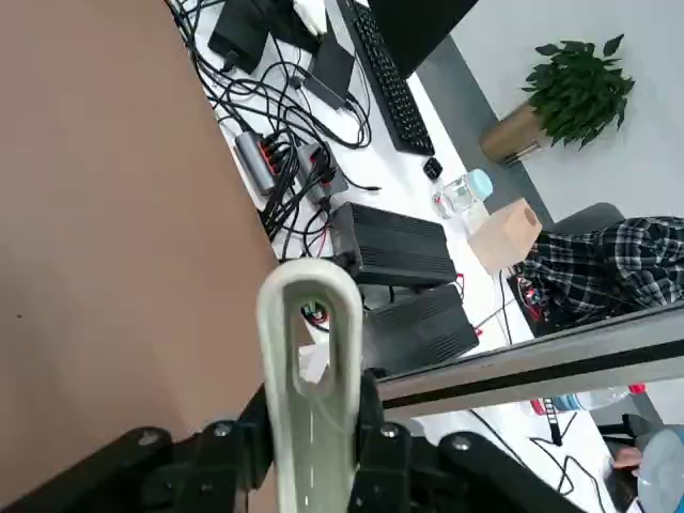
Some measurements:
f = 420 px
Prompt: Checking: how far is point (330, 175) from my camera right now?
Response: 64.9cm.

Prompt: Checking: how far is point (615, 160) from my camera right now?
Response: 287.0cm.

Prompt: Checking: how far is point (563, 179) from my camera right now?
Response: 311.7cm.

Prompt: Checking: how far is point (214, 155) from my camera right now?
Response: 58.5cm.

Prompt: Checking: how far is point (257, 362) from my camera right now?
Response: 50.3cm.

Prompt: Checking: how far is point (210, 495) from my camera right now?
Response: 7.6cm.

